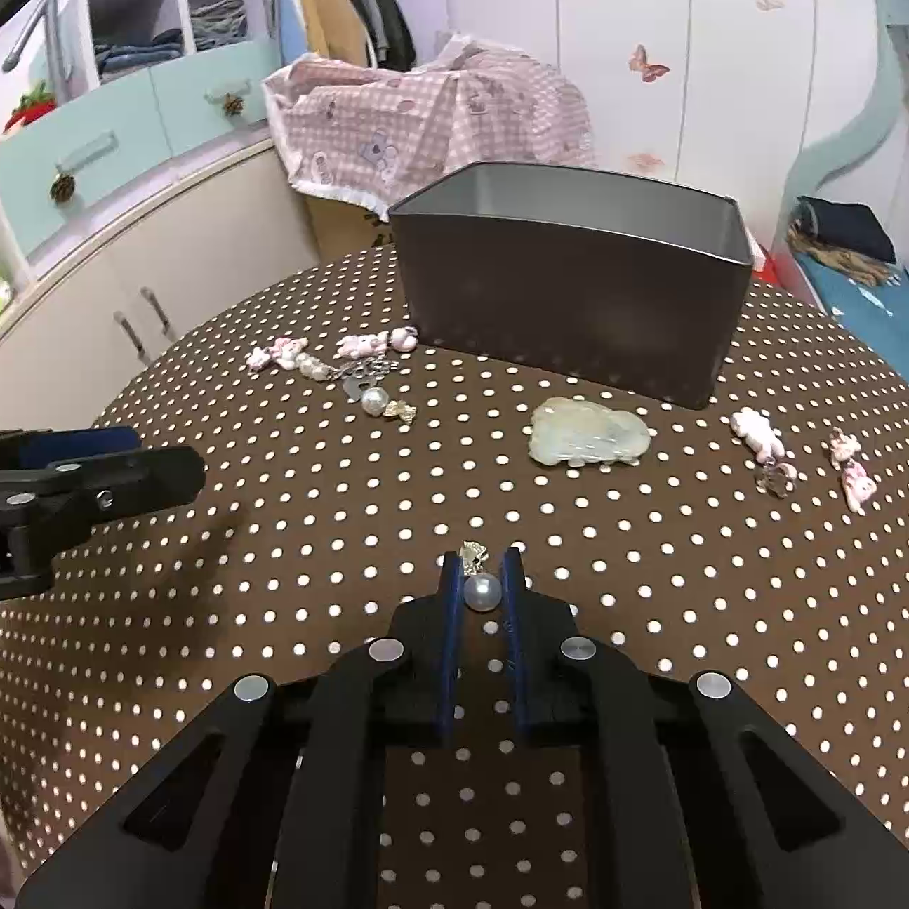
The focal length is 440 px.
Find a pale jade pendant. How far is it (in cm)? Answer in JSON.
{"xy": [589, 432], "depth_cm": 15.2}
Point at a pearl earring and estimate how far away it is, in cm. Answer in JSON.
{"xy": [481, 594], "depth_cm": 12.3}
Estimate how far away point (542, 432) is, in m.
0.154
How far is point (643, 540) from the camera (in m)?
0.133
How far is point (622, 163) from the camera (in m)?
1.126
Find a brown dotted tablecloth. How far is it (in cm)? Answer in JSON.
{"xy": [417, 502], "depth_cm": 15.0}
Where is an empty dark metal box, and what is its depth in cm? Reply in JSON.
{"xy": [571, 278], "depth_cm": 14.8}
